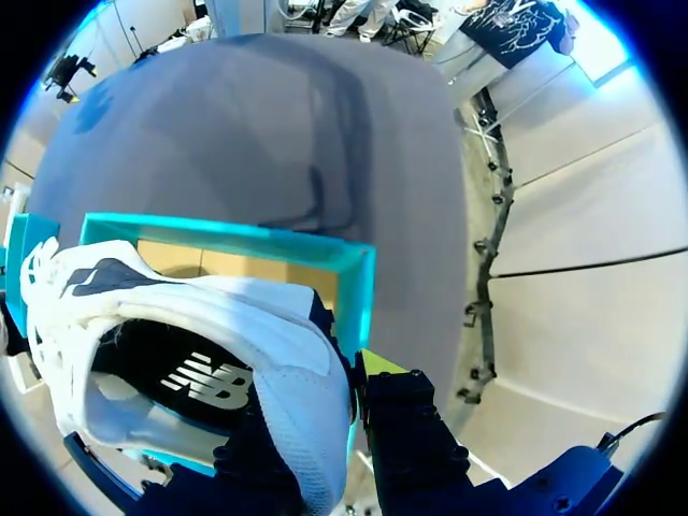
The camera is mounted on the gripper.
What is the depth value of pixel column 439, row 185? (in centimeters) About 39.0 cm.
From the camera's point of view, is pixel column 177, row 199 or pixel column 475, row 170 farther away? Pixel column 475, row 170 is further away.
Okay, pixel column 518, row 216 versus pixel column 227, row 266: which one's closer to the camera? Pixel column 227, row 266 is nearer.
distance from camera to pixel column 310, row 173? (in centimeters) Roughly 34.6 cm from the viewpoint.
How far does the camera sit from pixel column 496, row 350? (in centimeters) Around 109.8 cm.
